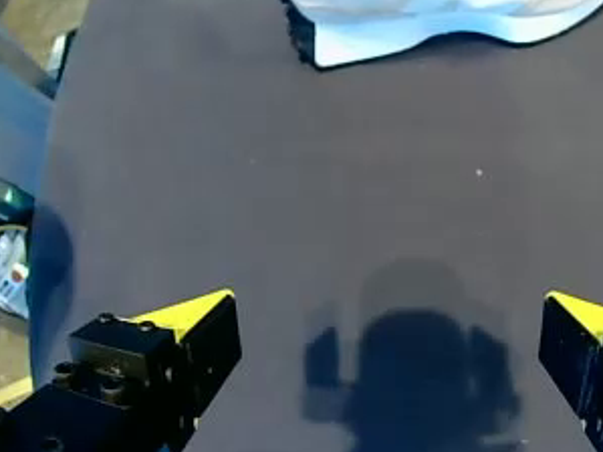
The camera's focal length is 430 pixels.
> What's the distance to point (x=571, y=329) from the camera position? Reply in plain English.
The estimated depth of point (x=571, y=329) from the camera is 9.1 centimeters.
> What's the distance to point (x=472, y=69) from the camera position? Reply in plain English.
The estimated depth of point (x=472, y=69) from the camera is 27.5 centimeters.
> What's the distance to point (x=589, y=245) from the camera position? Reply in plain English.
The estimated depth of point (x=589, y=245) from the camera is 23.5 centimeters.
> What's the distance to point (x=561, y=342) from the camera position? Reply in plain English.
The estimated depth of point (x=561, y=342) from the camera is 9.8 centimeters.
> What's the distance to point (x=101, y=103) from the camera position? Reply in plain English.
The estimated depth of point (x=101, y=103) from the camera is 36.0 centimeters.
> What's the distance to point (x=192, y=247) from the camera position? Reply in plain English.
The estimated depth of point (x=192, y=247) from the camera is 31.0 centimeters.
